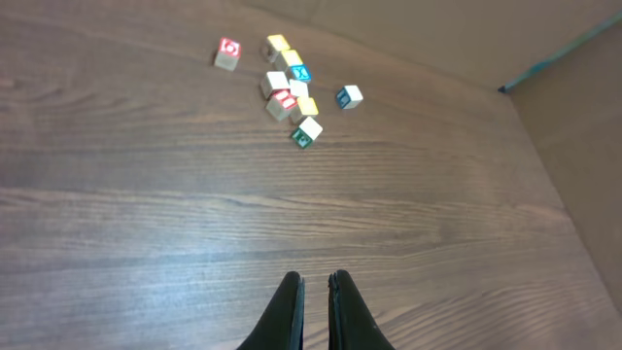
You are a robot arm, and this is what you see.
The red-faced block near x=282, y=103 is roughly 3.5 centimeters across.
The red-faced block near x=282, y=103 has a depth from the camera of 45.8 centimeters.
